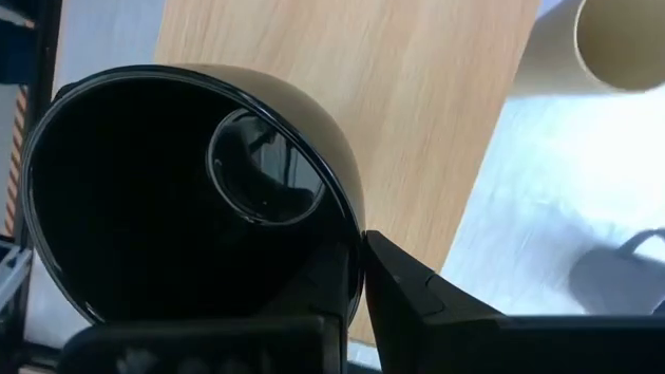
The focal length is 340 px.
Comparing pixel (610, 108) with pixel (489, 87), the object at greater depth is pixel (610, 108).
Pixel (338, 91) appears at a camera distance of 200 mm.
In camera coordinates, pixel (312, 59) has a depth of 196 mm.
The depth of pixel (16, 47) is 340 mm.
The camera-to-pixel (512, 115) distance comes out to 342 mm.
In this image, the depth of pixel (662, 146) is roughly 344 mm.
